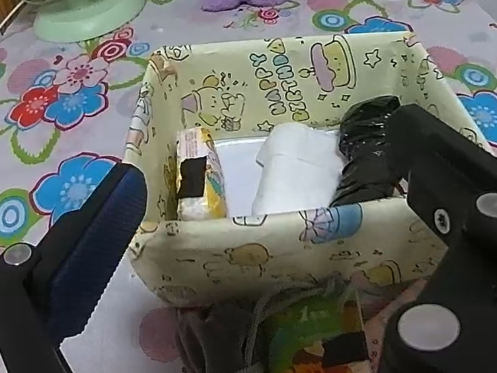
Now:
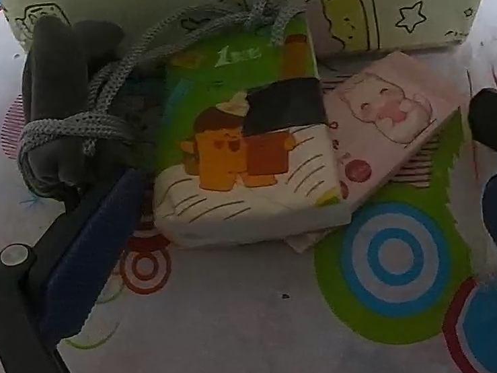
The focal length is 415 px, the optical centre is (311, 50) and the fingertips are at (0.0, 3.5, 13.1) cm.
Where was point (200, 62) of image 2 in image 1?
[290, 316]
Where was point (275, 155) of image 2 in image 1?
out of view
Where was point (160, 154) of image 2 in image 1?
out of view
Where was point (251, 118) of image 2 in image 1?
[326, 357]
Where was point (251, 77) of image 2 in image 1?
[324, 330]
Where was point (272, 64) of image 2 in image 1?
[336, 322]
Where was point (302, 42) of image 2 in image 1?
[354, 306]
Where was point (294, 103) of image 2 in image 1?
[350, 347]
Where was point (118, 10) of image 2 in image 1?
[231, 289]
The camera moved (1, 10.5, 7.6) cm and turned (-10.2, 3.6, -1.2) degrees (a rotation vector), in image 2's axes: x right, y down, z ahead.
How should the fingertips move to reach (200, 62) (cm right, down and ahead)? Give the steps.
Same point in image 1: (290, 316)
Lens distortion: too large to triangulate
Estimated depth ≈ 13.6 cm
Right of the camera = (x − centre x) × depth ÷ focal length = (200 − 311) × 13.6 ÷ 415 = -3.6 cm
Down from the camera = (y − centre y) × depth ÷ focal length = (62 − 50) × 13.6 ÷ 415 = 0.4 cm
Offset = (right, down, depth) − fingertips = (-3.6, 0.4, 13.6) − (0.0, 3.5, 13.1) = (-3.6, -3.1, 0.5) cm
Between the fingers? no
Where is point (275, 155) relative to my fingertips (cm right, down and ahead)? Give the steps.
Same point in image 1: out of view, so can't triangulate
Estimated depth ≈ 11.1 cm
Right of the camera = (x − centre x) × depth ÷ focal length = (275 − 311) × 11.1 ÷ 415 = -1.0 cm
Down from the camera = (y − centre y) × depth ÷ focal length = (155 − 50) × 11.1 ÷ 415 = 2.8 cm
Offset = (right, down, depth) − fingertips = (-1.0, 2.8, 11.1) − (0.0, 3.5, 13.1) = (-1.0, -0.7, -2.0) cm
Between the fingers? maybe
